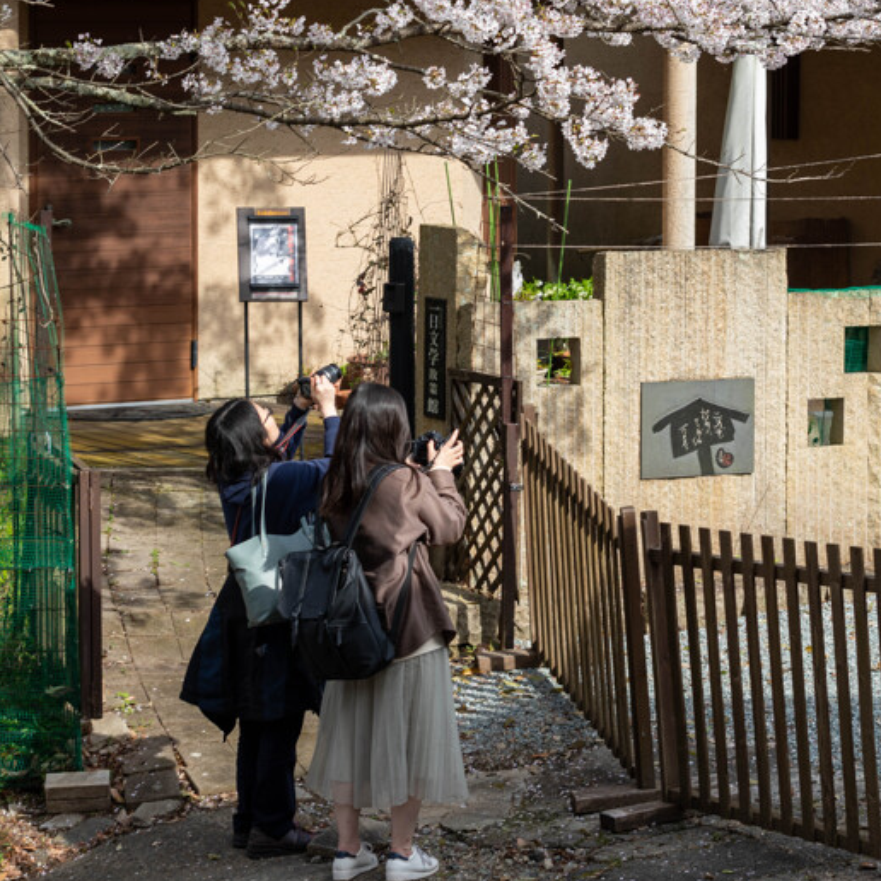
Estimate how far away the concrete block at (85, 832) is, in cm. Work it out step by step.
Endpoints: (57, 841), (113, 817)
True size: about 22.6 cm
Size in pixels = sqrt((113 - 57)^2 + (841 - 817)^2) = 61 px
Focal length: about 1750 px
Distance = focal length * true size / size in pixels = 1750 * 22.6 / 61 = 648.4 cm
